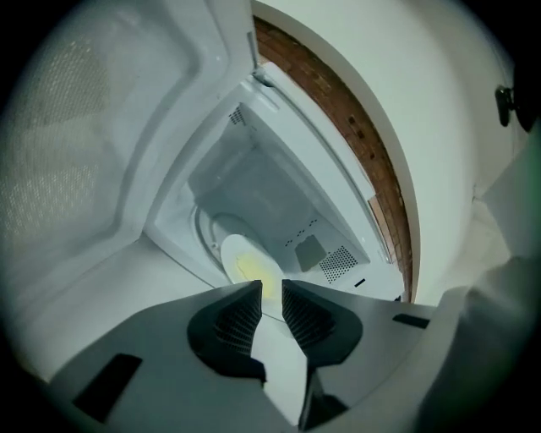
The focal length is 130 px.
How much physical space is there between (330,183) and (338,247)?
18.7 centimetres

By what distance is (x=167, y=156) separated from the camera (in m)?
0.09

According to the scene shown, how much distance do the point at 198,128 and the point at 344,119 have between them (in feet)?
1.98

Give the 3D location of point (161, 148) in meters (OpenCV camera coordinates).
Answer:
(-0.085, -0.055, 0.074)

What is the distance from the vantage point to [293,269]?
0.32 m

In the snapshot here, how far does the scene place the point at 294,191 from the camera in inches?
15.02

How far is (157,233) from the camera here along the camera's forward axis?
0.458ft

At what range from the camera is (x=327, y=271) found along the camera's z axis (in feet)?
0.77

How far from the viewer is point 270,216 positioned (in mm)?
402

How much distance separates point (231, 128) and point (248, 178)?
0.23 metres

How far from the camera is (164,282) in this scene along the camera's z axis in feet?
0.46

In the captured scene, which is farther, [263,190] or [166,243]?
[263,190]

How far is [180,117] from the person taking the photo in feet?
0.22

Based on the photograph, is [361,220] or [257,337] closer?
[361,220]

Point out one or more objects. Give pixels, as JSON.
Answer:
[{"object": "plate", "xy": [248, 263]}]

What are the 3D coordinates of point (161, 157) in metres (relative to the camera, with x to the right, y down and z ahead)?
(-0.090, -0.051, 0.082)

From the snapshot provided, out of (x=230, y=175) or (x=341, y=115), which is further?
(x=341, y=115)

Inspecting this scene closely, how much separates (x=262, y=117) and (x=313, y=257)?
0.958 ft
